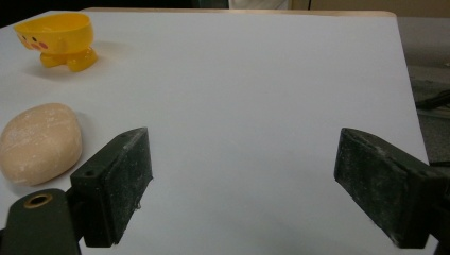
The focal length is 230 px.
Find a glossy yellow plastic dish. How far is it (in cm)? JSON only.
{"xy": [56, 34], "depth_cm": 27.4}
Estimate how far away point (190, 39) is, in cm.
35.5
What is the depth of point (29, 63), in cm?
35.9
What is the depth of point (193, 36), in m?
0.363
